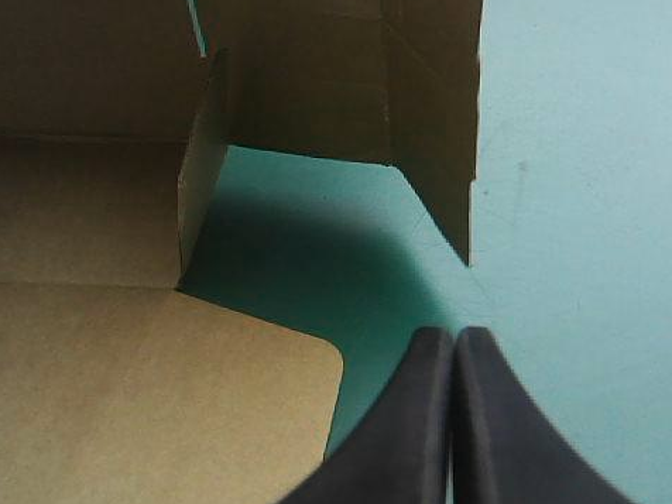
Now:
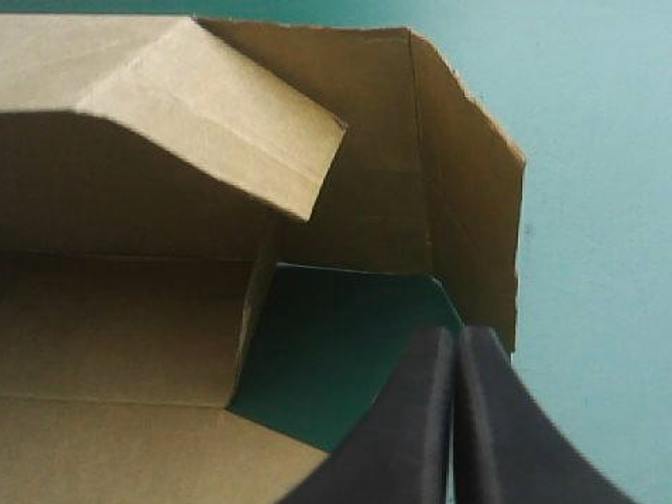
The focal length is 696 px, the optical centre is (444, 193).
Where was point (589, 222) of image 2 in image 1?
[584, 162]
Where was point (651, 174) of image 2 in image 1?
[645, 127]
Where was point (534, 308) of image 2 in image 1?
[527, 228]
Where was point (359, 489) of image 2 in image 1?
on the gripper
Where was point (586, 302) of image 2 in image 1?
[580, 225]
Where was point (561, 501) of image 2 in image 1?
on the gripper
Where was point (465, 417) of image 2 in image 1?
on the gripper
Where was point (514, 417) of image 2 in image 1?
on the gripper
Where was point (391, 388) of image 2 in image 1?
on the gripper
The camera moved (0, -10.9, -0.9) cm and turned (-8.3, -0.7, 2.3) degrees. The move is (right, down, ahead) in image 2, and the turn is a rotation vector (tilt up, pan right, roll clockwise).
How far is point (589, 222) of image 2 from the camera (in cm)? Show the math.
Match in image 1: (584, 162)
Lens distortion: small
With the camera's turn undone = (584, 162) rotated by (8.3, 0.7, -2.3) degrees = (592, 53)
Parallax in y = 53 - 222 = -169 px
Pixels from centre = 53 - 193 = -140 px
Depth = (focal length * move down - pixels from centre * move ahead) / parallax = (696 * (-10.9) - (-140) * (-0.9)) / (-169) = (-7586.4 - 126) / (-169) = -7712.4 / (-169) = 45.6 cm
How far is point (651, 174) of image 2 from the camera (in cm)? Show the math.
Match in image 1: (645, 127)
Lens distortion: small
With the camera's turn undone = (645, 127) rotated by (8.3, 0.7, -2.3) degrees = (655, 14)
Parallax in y = 14 - 174 = -160 px
Pixels from centre = 14 - 193 = -179 px
Depth = (focal length * move down - pixels from centre * move ahead) / parallax = (696 * (-10.9) - (-179) * (-0.9)) / (-160) = (-7586.4 - 161.1) / (-160) = -7747.5 / (-160) = 48.4 cm
